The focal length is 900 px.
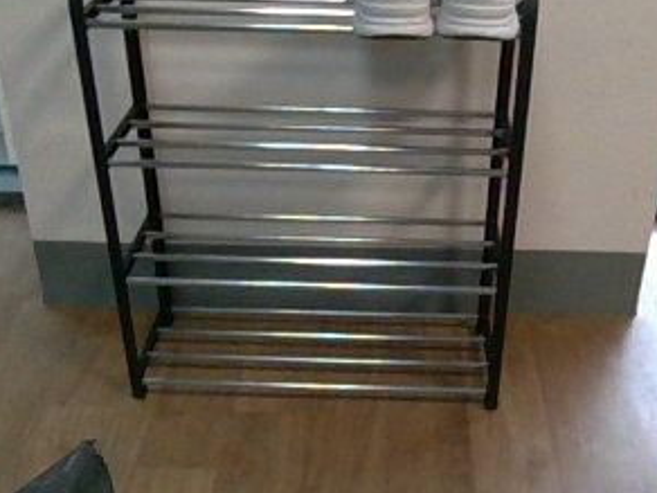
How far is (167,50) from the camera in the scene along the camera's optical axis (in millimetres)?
1129

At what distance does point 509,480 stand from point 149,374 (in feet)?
1.619

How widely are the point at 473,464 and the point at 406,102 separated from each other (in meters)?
0.461

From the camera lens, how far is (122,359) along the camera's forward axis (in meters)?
1.241

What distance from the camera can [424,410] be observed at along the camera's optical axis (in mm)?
1119

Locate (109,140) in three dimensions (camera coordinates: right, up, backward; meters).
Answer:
(-0.257, 0.124, -1.085)

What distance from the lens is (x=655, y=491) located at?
3.215 ft

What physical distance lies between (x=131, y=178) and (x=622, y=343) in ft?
2.331

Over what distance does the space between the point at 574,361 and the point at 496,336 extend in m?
0.166

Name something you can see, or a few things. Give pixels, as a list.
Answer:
- rack [311,255]

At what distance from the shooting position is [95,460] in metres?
0.097

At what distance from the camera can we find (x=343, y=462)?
1044mm

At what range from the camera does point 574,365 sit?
1187mm

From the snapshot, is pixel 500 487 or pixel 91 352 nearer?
pixel 500 487

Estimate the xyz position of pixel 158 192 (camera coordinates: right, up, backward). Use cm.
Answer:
(-22.6, 7.1, -122.7)

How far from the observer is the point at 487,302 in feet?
4.103
